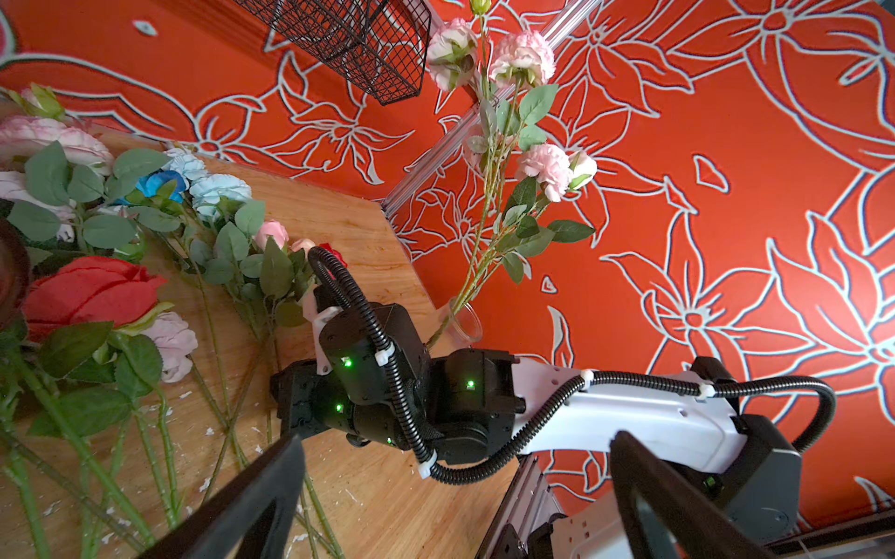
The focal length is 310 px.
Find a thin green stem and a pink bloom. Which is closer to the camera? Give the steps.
Thin green stem: pixel (85, 455), depth ~ 22.6 cm
Pink bloom: pixel (545, 160), depth ~ 39.6 cm
Compare the depths: 22.6 < 39.6
Closer to the camera: thin green stem
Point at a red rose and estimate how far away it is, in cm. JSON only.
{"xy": [98, 289], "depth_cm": 23.7}
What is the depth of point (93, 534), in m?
0.233
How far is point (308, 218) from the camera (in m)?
0.619
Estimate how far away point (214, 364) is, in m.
0.354
